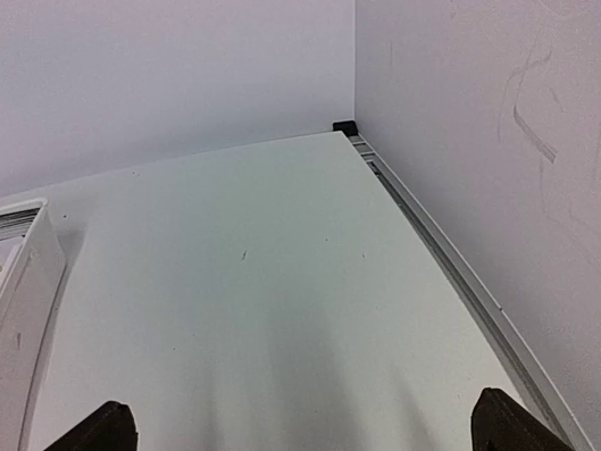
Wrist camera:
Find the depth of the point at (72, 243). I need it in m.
0.318
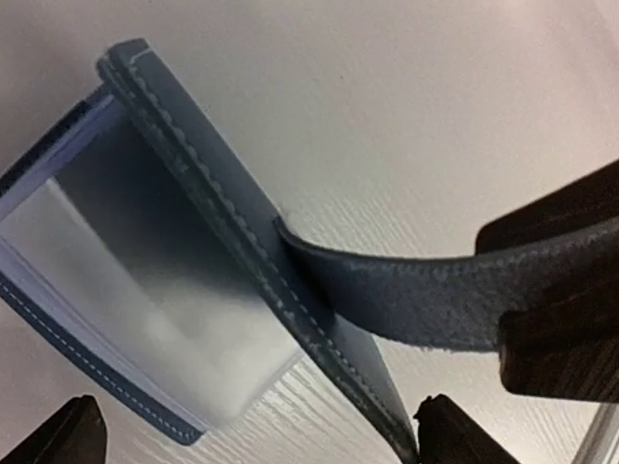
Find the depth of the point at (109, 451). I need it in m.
0.134
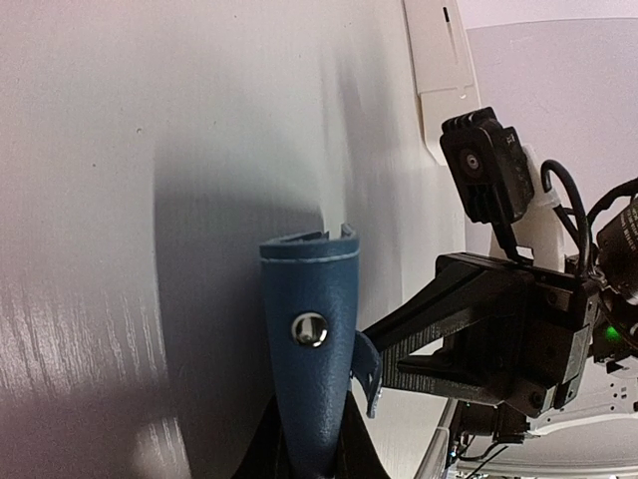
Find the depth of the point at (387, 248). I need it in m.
0.208
